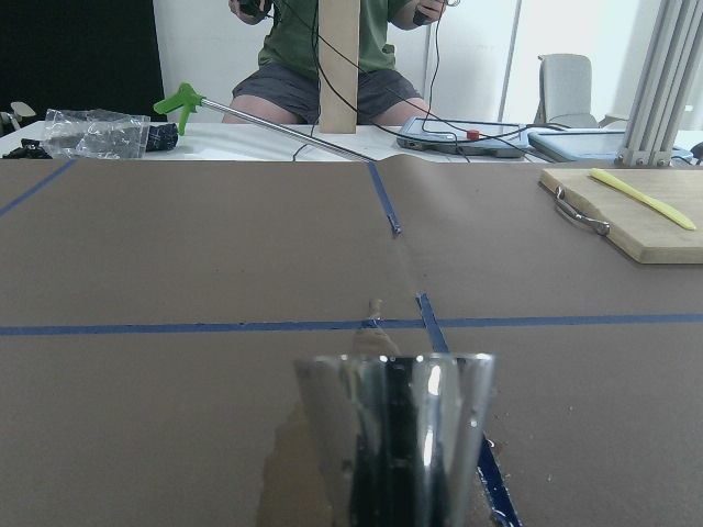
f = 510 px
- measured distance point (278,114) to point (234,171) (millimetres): 857
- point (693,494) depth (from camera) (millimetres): 246
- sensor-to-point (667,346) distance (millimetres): 354
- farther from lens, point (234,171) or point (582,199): point (234,171)
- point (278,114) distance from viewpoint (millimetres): 1465
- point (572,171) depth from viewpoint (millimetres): 656
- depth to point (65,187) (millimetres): 600
